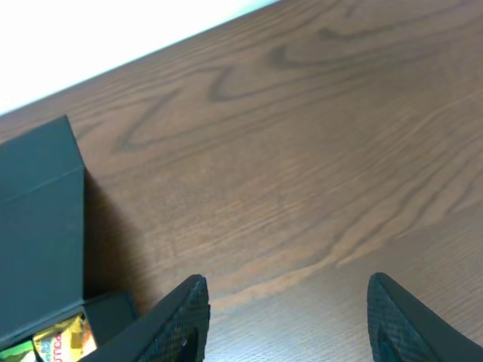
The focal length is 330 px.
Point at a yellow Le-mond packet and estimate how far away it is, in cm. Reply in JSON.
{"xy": [59, 340], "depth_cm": 34.6}
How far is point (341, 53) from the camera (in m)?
0.431
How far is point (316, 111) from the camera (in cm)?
41.8
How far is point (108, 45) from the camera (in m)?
0.425
